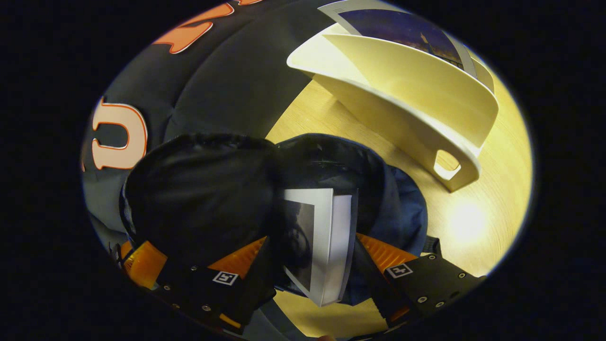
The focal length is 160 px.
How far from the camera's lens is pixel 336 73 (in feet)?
0.538

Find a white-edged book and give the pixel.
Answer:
(322, 246)

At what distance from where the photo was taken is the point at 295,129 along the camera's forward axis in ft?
1.287

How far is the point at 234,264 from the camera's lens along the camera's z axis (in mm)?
83

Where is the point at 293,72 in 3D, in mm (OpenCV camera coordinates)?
(-27, -323, 337)

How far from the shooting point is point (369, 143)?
24.9 cm

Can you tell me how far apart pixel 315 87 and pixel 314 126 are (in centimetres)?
16.2

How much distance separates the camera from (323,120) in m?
0.335

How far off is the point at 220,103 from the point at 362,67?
0.317 meters

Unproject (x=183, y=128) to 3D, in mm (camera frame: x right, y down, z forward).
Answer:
(-265, -118, 247)

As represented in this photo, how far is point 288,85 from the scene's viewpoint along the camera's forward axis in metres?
0.365

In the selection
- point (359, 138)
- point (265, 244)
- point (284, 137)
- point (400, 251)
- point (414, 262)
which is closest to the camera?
point (414, 262)

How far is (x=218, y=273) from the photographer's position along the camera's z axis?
0.064 m

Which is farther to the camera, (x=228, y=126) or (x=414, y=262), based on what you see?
(x=228, y=126)

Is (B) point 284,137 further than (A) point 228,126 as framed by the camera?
Yes

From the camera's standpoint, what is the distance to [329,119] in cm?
32.4

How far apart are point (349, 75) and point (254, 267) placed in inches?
10.90

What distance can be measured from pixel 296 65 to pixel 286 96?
300 mm
